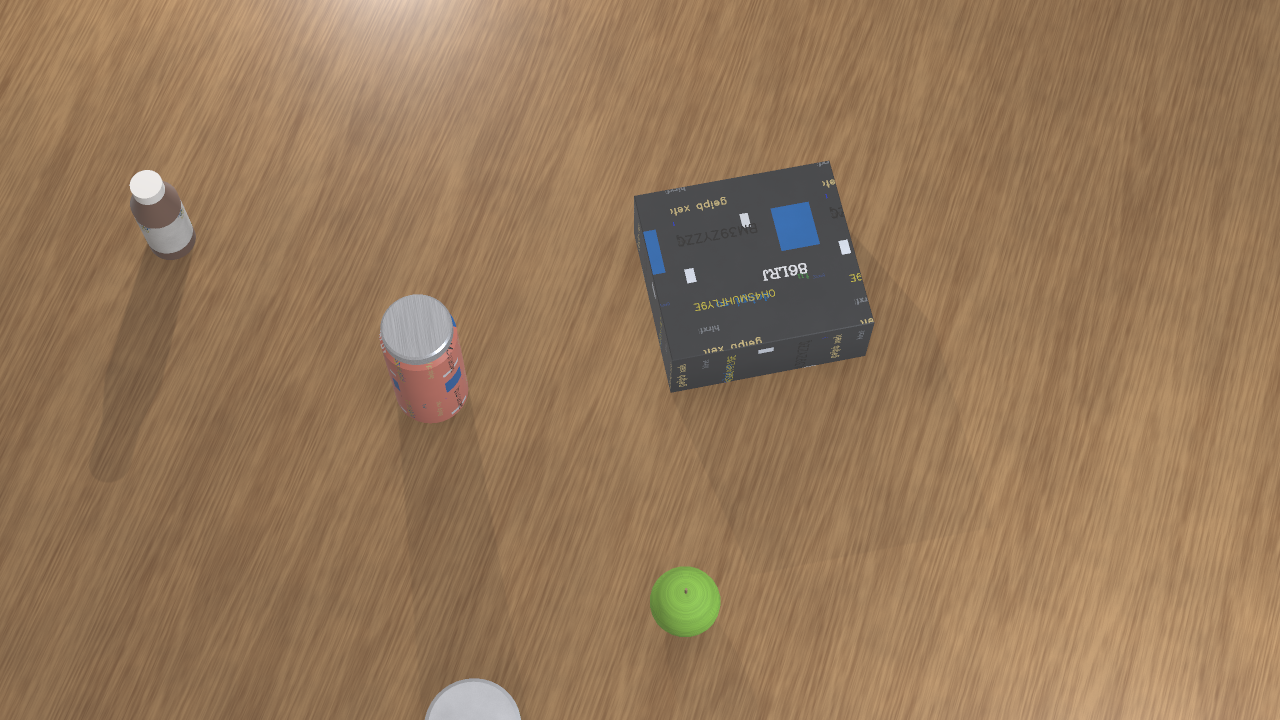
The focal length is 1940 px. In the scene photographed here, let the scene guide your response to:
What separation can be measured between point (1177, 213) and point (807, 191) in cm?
38.4

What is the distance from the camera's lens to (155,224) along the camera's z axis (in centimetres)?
183.7

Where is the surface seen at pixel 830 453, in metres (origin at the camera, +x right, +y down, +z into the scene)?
(0.179, 0.088, 1.830)

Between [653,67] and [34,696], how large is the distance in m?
0.86

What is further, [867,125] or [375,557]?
[867,125]

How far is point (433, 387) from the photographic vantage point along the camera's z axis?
1.76 m

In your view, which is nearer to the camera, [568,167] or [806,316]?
[806,316]

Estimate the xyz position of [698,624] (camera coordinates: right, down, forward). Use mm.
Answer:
(52, 234, 1719)

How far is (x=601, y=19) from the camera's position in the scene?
2017mm

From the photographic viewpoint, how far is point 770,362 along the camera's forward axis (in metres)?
1.83

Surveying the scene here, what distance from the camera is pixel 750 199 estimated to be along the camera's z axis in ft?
6.06

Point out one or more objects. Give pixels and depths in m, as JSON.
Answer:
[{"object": "box", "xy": [751, 276], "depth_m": 1.814}]

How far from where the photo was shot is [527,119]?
1.97 m

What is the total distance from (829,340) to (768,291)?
0.07 meters

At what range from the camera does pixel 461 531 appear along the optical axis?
179.8cm

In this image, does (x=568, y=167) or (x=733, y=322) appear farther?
(x=568, y=167)

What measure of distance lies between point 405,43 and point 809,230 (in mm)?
483

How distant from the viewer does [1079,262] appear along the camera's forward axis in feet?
6.26
